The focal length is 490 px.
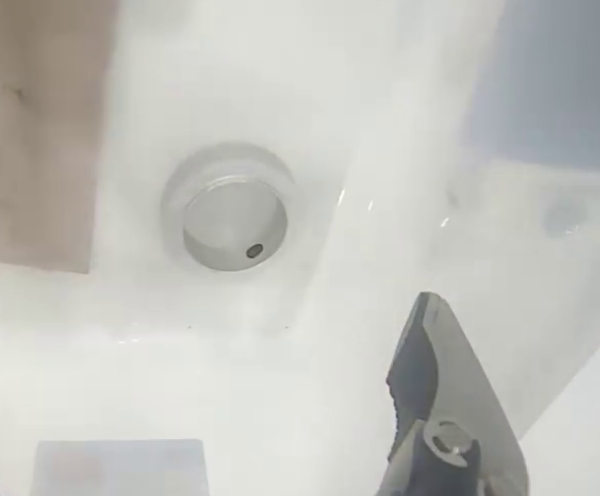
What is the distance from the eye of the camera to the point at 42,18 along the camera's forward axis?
0.430 ft

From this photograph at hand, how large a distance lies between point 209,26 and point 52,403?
0.611 ft

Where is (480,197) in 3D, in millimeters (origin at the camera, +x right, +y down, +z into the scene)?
(66, -18, 202)

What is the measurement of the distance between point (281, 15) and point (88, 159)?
7.6cm

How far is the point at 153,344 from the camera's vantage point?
209mm

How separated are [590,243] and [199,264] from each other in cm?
16.0

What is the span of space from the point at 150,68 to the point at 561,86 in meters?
0.135

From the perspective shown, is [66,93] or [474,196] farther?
[474,196]

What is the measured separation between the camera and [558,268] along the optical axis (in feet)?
0.760

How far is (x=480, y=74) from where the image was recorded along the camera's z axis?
0.174 m

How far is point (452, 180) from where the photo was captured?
0.639 feet

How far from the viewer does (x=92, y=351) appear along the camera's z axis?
0.204 meters

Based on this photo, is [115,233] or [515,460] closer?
[515,460]

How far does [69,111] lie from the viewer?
14.7 centimetres

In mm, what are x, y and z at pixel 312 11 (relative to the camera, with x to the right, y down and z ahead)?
(3, -69, 150)

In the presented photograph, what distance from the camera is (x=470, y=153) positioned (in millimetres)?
190

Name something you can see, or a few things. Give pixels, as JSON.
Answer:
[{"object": "small silver metal ring", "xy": [226, 220]}]

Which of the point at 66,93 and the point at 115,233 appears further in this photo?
the point at 115,233
